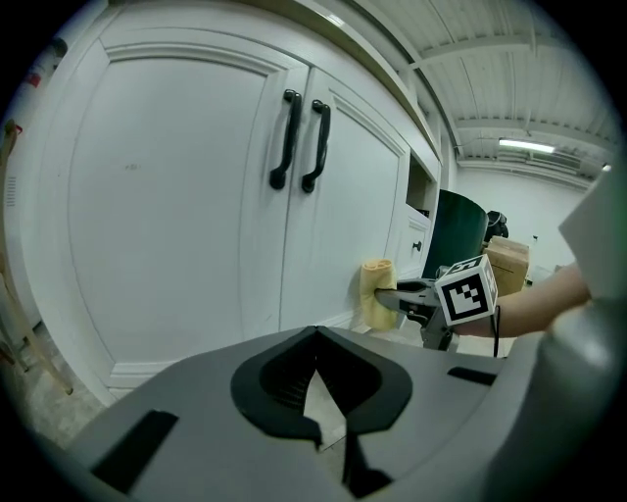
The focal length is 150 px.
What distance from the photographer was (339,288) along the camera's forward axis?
0.822 ft

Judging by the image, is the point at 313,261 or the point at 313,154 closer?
the point at 313,154

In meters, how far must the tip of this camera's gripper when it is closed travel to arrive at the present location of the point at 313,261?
0.101

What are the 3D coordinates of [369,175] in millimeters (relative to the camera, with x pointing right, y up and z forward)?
(97, 131, 229)

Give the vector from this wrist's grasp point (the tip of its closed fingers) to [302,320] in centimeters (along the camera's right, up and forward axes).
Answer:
(-2.5, -5.3, 10.7)

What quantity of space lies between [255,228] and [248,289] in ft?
0.228

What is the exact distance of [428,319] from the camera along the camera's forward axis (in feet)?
0.615

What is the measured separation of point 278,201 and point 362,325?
342 mm

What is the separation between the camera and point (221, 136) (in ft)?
0.344

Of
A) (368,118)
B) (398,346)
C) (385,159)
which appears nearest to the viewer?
(398,346)

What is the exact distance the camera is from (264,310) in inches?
6.91

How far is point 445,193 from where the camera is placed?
1.940ft

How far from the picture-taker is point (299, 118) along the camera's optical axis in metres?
0.119

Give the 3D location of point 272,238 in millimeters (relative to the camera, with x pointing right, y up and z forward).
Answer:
(-45, 15, 161)

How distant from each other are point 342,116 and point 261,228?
201mm

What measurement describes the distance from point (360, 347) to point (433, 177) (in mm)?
638

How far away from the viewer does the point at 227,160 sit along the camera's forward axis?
0.115 m

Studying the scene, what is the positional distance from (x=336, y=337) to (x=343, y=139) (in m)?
0.239

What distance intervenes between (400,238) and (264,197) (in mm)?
329

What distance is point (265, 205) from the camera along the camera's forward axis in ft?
0.481

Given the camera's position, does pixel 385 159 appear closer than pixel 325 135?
No

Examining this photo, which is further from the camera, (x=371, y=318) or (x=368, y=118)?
(x=371, y=318)

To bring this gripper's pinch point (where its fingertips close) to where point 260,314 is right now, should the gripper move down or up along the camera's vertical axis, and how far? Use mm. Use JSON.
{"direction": "down", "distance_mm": 25}

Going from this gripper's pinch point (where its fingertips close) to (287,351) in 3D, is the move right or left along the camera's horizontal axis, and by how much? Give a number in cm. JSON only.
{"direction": "left", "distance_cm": 2.3}

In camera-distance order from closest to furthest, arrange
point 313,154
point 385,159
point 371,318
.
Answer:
point 313,154
point 385,159
point 371,318

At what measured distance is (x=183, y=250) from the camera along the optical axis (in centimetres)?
11.2

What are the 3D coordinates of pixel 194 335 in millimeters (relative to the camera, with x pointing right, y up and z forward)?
(-137, -97, 130)
